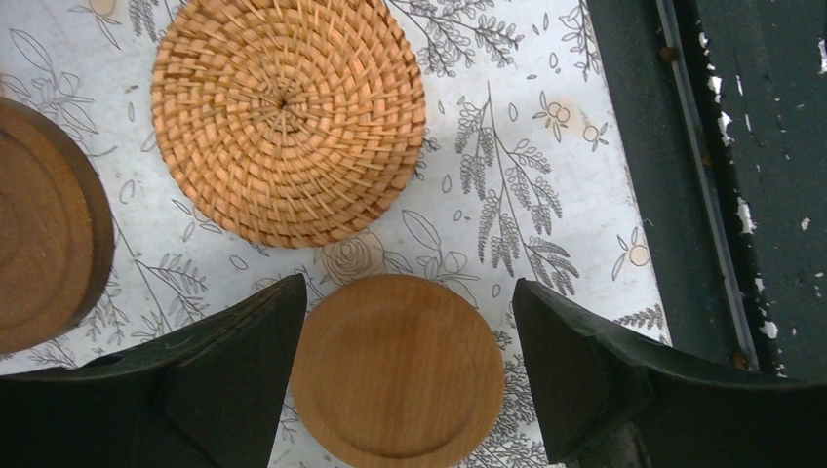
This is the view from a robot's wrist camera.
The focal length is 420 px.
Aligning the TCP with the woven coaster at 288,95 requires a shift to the left.
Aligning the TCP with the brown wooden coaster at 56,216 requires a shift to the left.
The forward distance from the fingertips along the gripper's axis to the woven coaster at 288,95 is sixty-two millimetres.
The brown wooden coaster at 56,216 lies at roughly one hundred sixty-nine millimetres from the camera.
